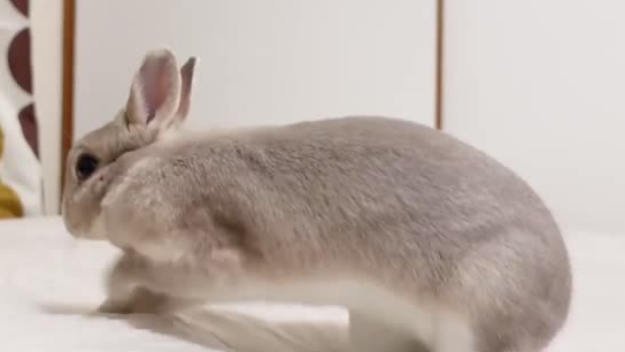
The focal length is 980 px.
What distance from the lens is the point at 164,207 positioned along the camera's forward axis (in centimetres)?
93

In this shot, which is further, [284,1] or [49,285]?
[284,1]

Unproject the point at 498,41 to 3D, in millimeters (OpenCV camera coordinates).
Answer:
(499, -360, 2646)

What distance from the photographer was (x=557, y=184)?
269 cm

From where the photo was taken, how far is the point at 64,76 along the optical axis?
99.1 inches

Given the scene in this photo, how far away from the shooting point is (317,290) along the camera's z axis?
89 cm

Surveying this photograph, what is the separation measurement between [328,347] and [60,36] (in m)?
1.71

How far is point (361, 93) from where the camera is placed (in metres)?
2.61

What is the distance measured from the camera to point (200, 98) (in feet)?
8.32

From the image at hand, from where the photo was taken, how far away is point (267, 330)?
104 cm

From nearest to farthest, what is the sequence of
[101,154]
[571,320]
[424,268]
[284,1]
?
1. [424,268]
2. [101,154]
3. [571,320]
4. [284,1]

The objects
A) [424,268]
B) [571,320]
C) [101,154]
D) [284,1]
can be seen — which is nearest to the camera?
[424,268]

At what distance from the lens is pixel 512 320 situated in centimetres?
83

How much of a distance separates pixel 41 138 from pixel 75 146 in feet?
4.87

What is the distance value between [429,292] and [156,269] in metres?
0.28

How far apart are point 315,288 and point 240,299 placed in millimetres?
94

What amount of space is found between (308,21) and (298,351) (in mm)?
1654

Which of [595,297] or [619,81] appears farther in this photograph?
[619,81]

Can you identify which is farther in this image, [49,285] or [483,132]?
[483,132]

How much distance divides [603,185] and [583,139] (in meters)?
0.14

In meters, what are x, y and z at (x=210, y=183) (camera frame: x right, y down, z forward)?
(-0.10, 0.01, 0.93)

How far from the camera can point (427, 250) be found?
2.77ft

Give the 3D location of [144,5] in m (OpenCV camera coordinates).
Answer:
(-0.43, -0.43, 2.48)
